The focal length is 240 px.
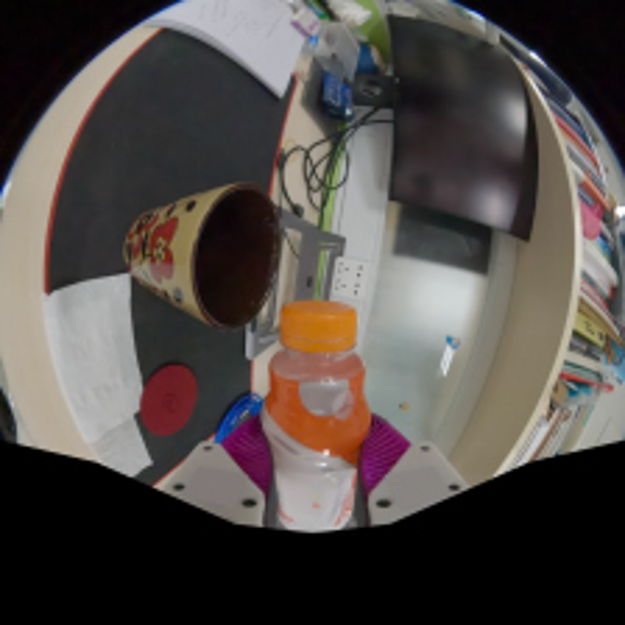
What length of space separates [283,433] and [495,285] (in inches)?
21.15

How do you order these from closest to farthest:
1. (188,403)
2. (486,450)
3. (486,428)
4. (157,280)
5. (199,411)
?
(157,280), (188,403), (199,411), (486,450), (486,428)

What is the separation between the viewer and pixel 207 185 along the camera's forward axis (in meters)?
0.20

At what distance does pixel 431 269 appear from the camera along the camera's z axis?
479 mm

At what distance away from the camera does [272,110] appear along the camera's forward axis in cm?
24.2

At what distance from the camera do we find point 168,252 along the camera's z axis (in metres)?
0.10

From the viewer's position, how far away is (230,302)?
16.2cm

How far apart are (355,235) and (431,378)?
37.2cm

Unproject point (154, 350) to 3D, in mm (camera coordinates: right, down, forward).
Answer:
(-150, 37, 192)

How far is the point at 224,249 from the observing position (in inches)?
6.91

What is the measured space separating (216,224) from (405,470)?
0.19 metres

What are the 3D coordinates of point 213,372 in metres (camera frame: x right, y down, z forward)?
(-0.129, 0.079, 0.289)

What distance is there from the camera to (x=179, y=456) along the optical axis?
0.23 meters

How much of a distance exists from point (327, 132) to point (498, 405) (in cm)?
67.7

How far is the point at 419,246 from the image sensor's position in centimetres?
47.8

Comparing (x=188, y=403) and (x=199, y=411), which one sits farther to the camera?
(x=199, y=411)

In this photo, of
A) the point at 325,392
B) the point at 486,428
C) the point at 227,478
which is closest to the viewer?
the point at 227,478

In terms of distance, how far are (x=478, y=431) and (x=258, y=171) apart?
0.64m

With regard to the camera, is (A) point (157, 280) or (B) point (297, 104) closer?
(A) point (157, 280)

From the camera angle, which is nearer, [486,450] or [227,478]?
[227,478]

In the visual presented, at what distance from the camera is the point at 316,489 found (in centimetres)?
10.1

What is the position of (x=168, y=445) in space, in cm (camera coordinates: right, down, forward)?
(-17.2, 15.8, 21.6)

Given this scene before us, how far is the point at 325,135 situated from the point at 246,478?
56.5 cm
